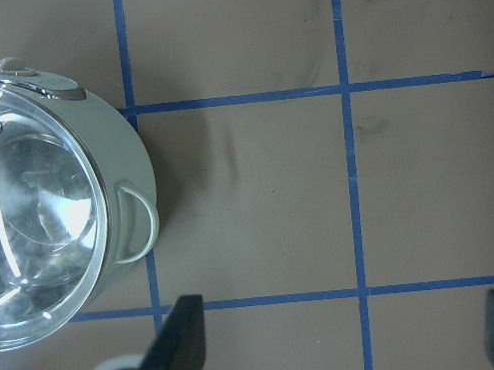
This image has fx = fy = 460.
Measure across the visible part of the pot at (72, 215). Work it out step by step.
True size ~ 22.0 cm
Edge pixels: (71, 80), (71, 317)
Size in the image = 317 - 80 = 237 px
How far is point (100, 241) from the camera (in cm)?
39.9
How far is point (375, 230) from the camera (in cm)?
53.3
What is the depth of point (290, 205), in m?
0.532
